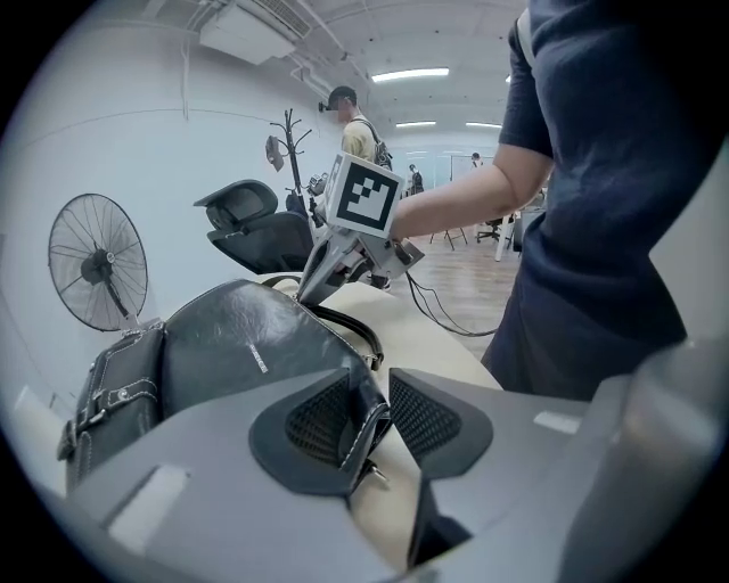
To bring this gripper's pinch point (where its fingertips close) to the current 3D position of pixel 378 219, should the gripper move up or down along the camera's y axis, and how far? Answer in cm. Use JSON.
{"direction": "up", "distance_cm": 12.0}

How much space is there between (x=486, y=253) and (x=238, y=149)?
11.180 feet

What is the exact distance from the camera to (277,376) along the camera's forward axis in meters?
0.130

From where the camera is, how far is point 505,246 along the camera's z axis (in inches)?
91.92

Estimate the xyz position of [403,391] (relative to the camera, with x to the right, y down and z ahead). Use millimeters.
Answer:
(21, 61, 89)

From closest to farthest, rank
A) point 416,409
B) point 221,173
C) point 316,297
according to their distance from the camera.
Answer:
point 416,409 → point 316,297 → point 221,173

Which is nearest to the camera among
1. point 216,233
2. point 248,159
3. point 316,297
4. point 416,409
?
point 416,409

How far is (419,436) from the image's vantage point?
7.1 centimetres

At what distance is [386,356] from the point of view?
0.211 meters

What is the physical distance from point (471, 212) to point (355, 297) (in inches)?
9.60

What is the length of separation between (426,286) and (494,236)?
6.444 feet

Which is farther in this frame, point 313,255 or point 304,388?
point 313,255

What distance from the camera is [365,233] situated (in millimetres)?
171

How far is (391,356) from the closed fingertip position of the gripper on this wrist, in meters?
0.111

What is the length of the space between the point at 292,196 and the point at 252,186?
100.5cm

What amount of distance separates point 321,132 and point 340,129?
91.0 cm

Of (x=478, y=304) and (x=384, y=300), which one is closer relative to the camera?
(x=384, y=300)

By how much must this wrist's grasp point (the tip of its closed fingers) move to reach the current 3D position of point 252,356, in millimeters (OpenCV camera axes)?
(-111, 11, 21)

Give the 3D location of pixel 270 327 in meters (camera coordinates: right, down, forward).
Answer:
(-0.096, 0.042, 0.155)

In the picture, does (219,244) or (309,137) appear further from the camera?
(309,137)

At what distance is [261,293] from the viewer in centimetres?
18.8

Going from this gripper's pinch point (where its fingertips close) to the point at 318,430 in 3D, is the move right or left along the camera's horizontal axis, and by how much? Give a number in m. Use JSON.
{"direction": "left", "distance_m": 0.033}

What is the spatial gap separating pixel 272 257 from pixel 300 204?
2.812 ft

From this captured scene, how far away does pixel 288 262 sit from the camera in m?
0.734

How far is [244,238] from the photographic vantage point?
0.559 meters

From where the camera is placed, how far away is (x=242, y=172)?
4.486ft

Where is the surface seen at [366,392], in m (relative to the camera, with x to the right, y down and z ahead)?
(0.000, 0.072, 0.105)
